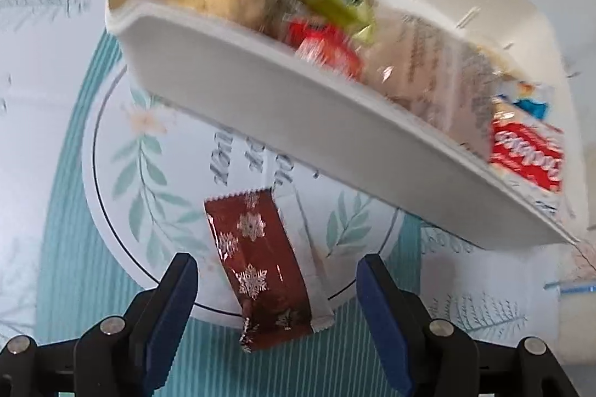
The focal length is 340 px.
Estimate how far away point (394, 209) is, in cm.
20.1
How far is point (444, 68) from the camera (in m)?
0.177
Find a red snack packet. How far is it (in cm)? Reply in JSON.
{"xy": [279, 310], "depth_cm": 15.9}
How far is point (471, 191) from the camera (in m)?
0.149
